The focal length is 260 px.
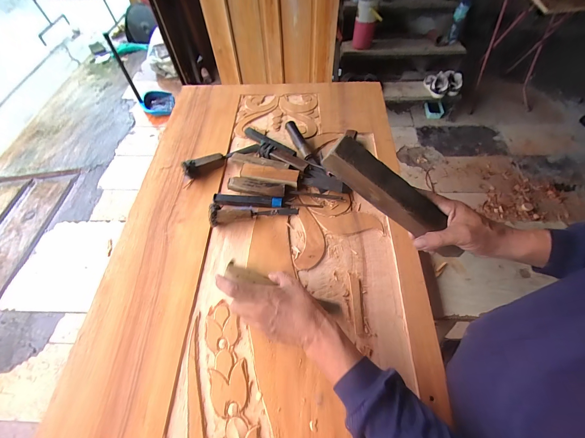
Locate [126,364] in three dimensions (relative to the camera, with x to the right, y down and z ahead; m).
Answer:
(-0.264, 0.232, 0.410)

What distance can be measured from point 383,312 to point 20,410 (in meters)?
1.607

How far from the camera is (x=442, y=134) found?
6.082 feet

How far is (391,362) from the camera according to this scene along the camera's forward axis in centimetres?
39.8

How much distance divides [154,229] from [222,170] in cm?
19.3

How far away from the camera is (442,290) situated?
1.560 feet

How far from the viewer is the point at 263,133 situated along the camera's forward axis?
0.665 metres

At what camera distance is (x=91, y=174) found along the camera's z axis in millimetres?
1740

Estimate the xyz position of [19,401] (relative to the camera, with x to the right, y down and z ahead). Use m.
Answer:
(-1.180, 0.790, 1.114)

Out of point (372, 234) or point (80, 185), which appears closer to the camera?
point (372, 234)

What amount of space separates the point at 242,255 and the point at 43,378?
1370mm

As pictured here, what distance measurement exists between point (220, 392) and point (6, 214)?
7.334 feet

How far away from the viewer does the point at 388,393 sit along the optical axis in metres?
0.292

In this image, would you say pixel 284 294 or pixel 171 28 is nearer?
pixel 284 294

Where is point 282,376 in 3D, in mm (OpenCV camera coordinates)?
(-15, 241, 394)

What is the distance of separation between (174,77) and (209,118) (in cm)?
176.3

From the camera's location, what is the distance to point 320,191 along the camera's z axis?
1.840 ft

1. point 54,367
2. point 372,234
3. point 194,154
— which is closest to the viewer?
point 372,234

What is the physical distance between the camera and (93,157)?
181.2 cm

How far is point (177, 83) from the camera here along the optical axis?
81.97 inches

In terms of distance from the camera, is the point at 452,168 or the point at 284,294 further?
the point at 452,168

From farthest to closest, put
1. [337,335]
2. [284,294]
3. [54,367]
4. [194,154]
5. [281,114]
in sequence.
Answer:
[54,367] > [281,114] > [194,154] > [284,294] > [337,335]

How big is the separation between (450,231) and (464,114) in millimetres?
1969
